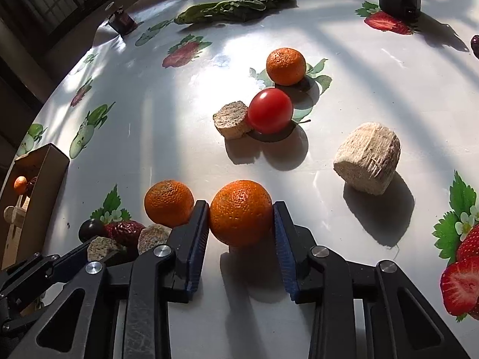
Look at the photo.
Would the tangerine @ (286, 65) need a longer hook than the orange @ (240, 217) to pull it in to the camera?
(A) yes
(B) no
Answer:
A
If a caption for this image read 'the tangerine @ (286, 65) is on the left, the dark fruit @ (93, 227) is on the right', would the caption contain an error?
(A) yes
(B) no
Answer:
A
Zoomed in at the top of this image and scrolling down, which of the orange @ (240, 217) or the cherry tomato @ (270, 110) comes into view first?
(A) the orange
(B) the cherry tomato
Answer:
B
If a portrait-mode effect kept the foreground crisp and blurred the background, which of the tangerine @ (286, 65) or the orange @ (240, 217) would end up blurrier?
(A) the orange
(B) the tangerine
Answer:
B
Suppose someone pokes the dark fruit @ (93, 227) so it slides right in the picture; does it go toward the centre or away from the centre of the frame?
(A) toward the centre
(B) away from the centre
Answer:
A
